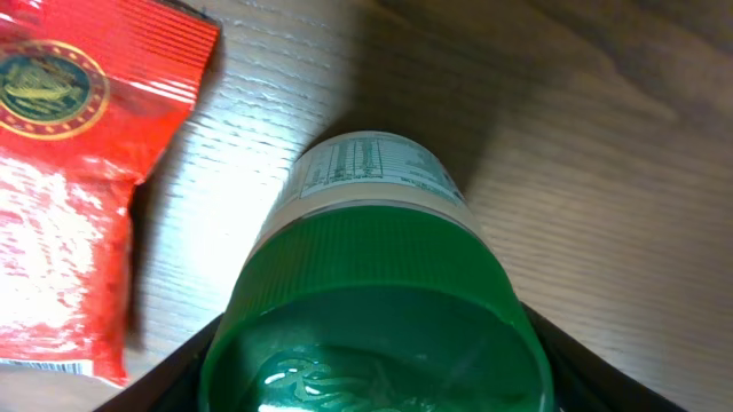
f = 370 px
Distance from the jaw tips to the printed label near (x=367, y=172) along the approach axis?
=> Estimated 1.2 cm.
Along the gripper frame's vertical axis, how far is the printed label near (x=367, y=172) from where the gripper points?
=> It's 4.1 cm up in the gripper's frame.
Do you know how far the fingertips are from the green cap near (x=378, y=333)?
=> approx 4.1 cm
